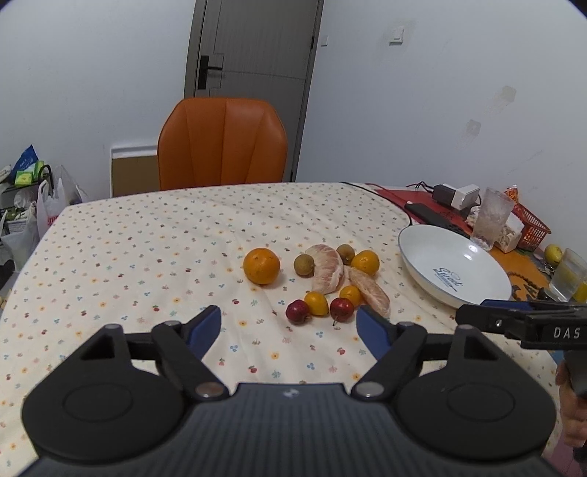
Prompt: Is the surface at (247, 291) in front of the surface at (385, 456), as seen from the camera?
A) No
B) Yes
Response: A

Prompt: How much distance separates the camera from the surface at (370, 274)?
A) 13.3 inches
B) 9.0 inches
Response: A

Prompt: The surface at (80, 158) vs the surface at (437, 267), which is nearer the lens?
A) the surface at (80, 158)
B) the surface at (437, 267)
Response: B

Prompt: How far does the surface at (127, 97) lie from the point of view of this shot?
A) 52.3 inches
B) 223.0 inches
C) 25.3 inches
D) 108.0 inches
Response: A

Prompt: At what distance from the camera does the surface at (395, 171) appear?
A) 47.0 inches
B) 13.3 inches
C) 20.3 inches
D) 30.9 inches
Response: A

